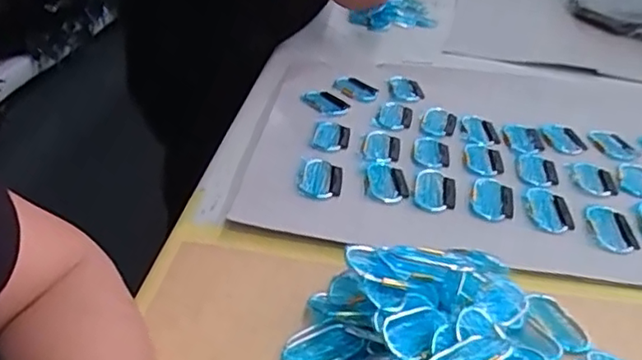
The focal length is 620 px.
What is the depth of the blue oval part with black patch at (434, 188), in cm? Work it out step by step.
Endpoints: (434, 169), (434, 212)
Physical span ≈ 4.0 cm
Span in pixels = 212 - 169 = 43 px
Depth = focal length × physical span / span in pixels = 620 × 4.0 / 43 = 57.7 cm
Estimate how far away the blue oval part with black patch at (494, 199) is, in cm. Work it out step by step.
Endpoints: (469, 200), (513, 200)
Physical span ≈ 4.0 cm
Span in pixels = 513 - 469 = 44 px
Depth = focal length × physical span / span in pixels = 620 × 4.0 / 44 = 56.4 cm
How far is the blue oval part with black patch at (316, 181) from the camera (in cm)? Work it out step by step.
Endpoints: (298, 178), (342, 178)
Physical span ≈ 4.1 cm
Span in pixels = 342 - 298 = 44 px
Depth = focal length × physical span / span in pixels = 620 × 4.1 / 44 = 57.8 cm
